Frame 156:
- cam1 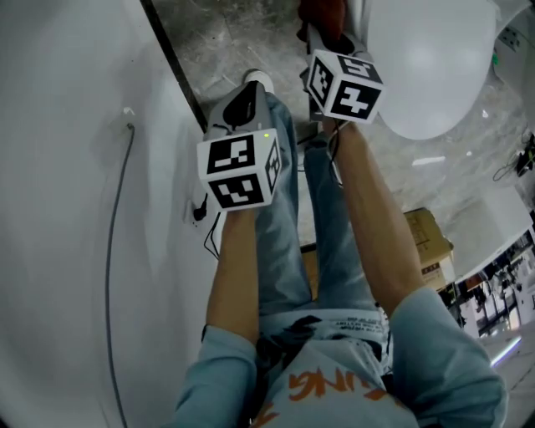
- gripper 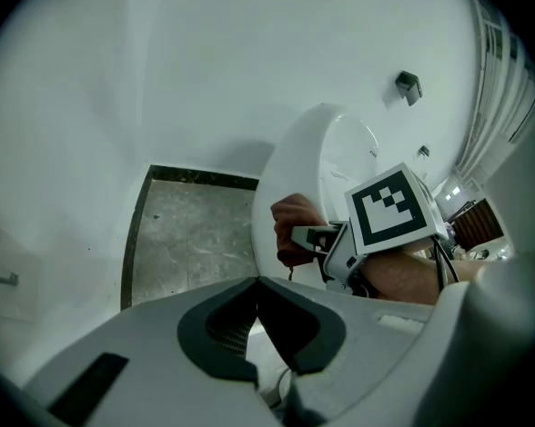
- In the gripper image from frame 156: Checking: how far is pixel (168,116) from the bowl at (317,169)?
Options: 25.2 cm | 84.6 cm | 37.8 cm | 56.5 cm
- 56.5 cm
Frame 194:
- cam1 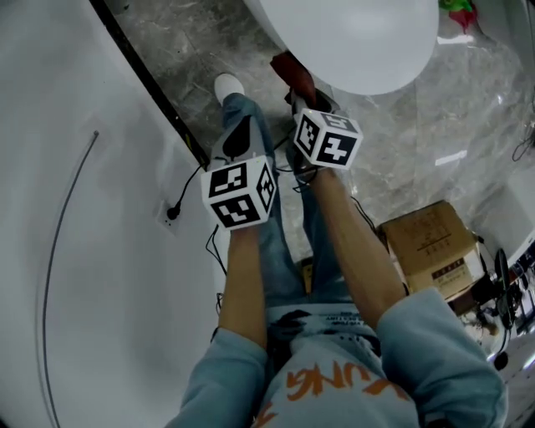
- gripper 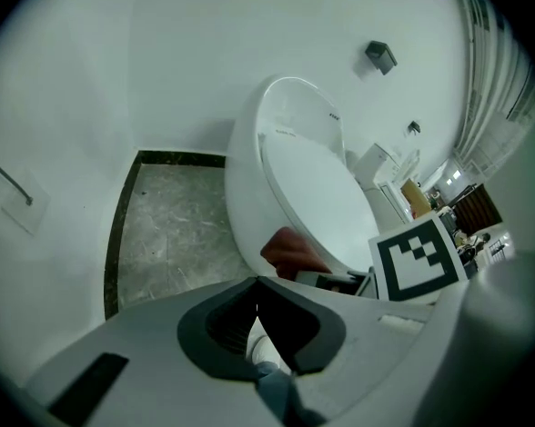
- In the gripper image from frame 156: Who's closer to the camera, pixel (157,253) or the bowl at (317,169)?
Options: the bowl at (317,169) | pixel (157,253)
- the bowl at (317,169)
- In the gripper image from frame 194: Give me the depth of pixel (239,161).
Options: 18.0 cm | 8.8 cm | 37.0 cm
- 37.0 cm
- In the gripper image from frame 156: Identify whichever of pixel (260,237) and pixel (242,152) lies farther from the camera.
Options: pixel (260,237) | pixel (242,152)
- pixel (242,152)
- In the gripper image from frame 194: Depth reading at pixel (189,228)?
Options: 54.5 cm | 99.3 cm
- 54.5 cm
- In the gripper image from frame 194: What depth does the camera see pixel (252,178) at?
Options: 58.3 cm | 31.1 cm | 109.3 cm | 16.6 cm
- 31.1 cm
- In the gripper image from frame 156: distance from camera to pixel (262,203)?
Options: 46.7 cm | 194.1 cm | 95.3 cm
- 46.7 cm
